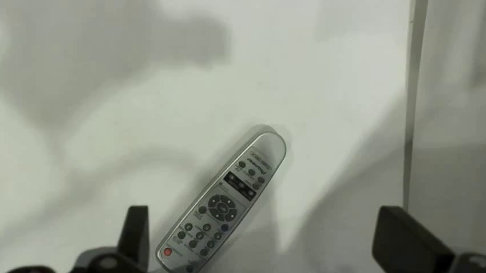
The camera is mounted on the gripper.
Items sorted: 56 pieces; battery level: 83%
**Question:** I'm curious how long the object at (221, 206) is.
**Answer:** 169 millimeters

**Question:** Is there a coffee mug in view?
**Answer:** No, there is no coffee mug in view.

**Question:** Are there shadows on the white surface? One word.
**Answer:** Yes

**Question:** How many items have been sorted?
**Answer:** 56 pieces

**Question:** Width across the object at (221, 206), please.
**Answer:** 47 millimeters

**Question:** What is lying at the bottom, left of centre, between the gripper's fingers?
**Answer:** a silver remote control

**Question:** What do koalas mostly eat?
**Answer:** Koalas mostly eat eucalyptus leaves.

